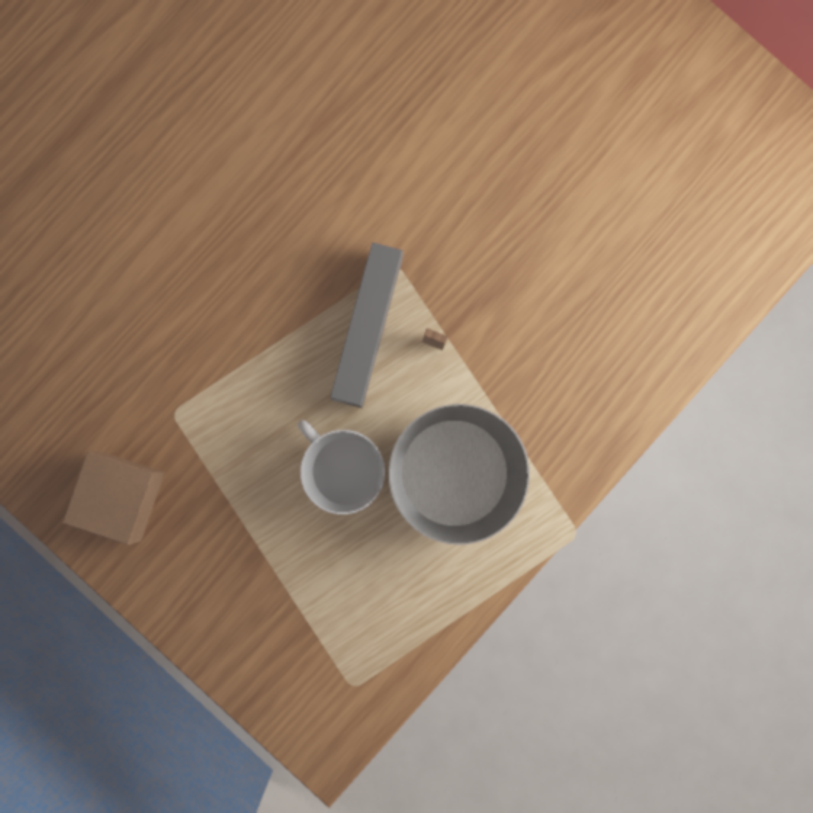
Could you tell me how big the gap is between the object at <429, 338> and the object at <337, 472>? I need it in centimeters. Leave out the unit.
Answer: 12.2
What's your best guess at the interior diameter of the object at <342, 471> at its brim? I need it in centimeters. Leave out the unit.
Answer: 8.3
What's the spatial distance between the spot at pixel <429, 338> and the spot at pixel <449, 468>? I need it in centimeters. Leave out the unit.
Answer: 14.5
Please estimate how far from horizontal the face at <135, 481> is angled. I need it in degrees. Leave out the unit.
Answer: 0
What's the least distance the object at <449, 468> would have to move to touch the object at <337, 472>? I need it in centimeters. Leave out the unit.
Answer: 0.5
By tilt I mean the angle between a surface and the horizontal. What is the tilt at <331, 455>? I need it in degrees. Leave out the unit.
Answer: 0
